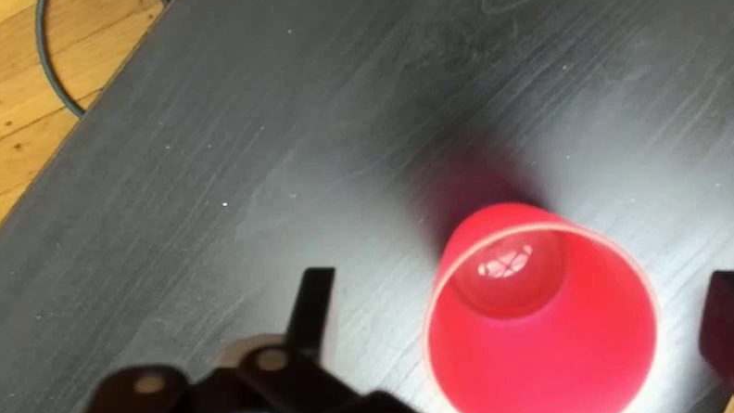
> Report the depth value at the red cup at 547,351. Give it in cm.
27.1 cm
> Is distance camera to the spot at 715,147 smaller than 10 cm?
no
> what is distance between the spot at 344,225 and the spot at 200,317
Give it in cm.
7.9 cm
